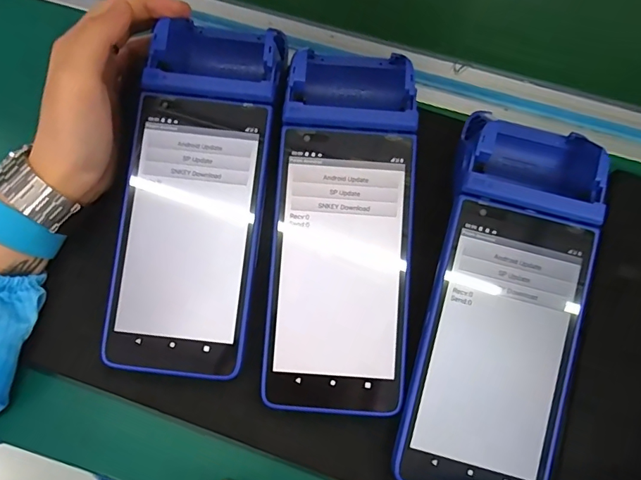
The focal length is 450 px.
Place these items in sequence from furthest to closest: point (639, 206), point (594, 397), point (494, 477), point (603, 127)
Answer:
point (603, 127), point (639, 206), point (594, 397), point (494, 477)

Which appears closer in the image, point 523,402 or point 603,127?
point 523,402

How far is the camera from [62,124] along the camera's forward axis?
23.3 centimetres

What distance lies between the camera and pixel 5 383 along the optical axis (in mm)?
250

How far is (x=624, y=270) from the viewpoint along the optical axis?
0.940 feet

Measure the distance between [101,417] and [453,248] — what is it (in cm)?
25.1

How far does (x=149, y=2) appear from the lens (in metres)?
0.26

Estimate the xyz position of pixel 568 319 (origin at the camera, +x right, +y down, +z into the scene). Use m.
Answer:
(0.135, 0.044, 0.243)

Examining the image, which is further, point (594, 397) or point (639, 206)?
point (639, 206)

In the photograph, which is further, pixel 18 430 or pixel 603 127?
pixel 603 127

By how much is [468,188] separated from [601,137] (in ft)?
0.48

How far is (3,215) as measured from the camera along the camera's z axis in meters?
0.25

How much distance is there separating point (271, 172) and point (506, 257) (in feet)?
0.47

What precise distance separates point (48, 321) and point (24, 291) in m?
0.03

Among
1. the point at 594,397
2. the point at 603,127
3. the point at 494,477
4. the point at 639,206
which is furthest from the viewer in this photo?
the point at 603,127

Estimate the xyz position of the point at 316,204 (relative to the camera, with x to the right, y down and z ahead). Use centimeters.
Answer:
(-0.2, -2.1, 26.0)

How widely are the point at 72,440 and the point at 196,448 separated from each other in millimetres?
77

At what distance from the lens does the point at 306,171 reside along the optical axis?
261 mm

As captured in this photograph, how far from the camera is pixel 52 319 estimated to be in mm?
275

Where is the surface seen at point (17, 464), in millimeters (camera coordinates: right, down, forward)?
(-689, 512, 1014)

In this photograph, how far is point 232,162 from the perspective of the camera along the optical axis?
264 millimetres

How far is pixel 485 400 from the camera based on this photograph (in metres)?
0.25
